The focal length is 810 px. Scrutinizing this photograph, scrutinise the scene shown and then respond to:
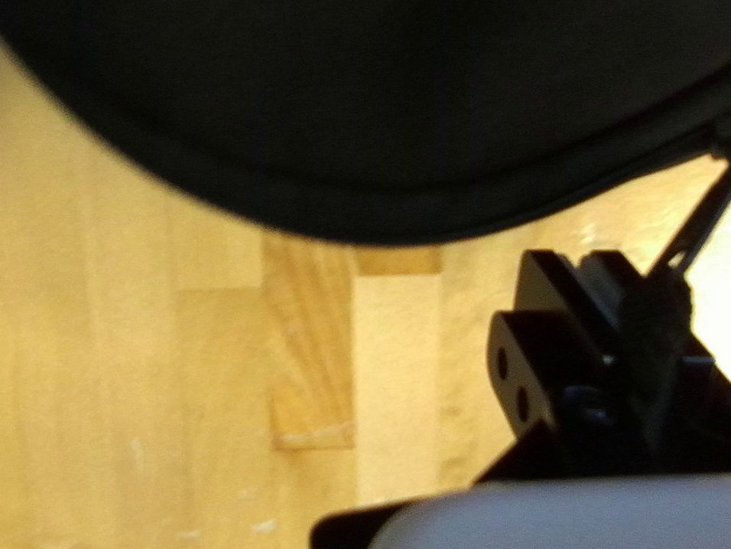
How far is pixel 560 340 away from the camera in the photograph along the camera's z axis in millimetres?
137

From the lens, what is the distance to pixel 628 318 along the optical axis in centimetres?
13.6

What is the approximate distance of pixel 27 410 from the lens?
0.851 ft

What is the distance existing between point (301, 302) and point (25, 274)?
92 millimetres

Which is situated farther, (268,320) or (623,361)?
(268,320)

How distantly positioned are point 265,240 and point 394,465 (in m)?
0.092

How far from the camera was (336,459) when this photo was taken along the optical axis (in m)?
0.277

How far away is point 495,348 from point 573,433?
0.040 m

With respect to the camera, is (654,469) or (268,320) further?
(268,320)

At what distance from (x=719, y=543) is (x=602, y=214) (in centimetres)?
19.6

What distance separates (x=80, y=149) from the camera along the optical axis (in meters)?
0.238

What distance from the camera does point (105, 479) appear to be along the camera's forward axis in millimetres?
270

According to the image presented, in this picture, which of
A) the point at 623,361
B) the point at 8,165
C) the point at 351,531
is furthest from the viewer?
the point at 8,165

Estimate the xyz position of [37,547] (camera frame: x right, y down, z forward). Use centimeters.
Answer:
(-11.9, 9.9, 27.4)

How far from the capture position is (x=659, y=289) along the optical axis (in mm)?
143

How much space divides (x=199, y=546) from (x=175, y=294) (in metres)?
0.095

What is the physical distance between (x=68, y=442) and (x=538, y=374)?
191 mm

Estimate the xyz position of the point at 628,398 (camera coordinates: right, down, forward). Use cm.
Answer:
(3.7, 1.8, 12.2)

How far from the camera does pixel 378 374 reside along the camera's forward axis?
0.888ft

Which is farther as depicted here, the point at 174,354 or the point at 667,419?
the point at 174,354

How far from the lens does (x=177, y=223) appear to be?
24.8 cm

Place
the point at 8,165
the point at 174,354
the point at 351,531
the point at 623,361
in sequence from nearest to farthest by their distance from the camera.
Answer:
the point at 351,531 < the point at 623,361 < the point at 8,165 < the point at 174,354

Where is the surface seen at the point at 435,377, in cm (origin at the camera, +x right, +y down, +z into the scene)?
(2.2, 3.5, 27.3)
